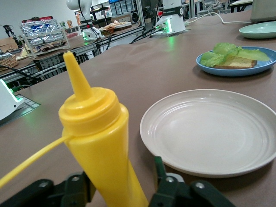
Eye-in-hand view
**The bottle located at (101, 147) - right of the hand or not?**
no

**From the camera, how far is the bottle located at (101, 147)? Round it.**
0.10 metres

